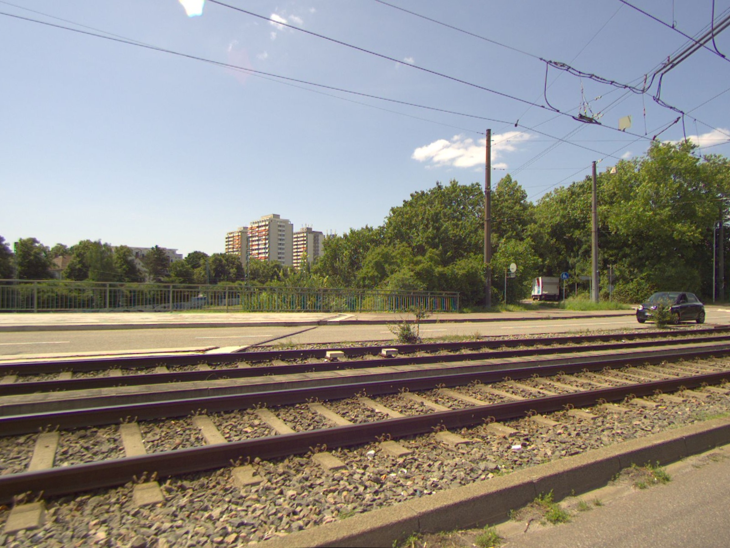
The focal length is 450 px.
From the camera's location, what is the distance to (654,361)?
8.91 meters

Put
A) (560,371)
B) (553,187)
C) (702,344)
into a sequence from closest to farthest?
(560,371) → (702,344) → (553,187)

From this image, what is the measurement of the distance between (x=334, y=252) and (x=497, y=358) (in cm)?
2682

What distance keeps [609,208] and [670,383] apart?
51.8 meters

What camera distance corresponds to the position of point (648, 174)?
52.7m

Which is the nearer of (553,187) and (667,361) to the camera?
(667,361)

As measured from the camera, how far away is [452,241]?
38373 mm

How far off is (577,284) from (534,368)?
202 ft

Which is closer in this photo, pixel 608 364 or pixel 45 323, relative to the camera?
pixel 608 364

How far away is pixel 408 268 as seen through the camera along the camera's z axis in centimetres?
2696

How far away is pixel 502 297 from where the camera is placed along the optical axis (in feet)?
104

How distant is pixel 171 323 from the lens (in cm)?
1444

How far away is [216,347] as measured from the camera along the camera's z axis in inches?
316

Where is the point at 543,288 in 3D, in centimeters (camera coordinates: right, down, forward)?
(2721, 212, 7005)

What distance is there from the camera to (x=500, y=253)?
33.7 meters

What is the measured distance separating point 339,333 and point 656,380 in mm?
7623

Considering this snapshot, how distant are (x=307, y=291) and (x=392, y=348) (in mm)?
14642

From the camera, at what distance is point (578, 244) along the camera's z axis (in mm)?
61248

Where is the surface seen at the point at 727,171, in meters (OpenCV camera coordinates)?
(38.24, -10.39, 49.21)

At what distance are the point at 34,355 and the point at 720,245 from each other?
68314mm

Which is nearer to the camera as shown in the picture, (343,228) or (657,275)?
(343,228)

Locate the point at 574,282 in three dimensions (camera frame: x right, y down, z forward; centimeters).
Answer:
(2996, 125, 6587)

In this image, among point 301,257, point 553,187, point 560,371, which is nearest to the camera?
point 560,371
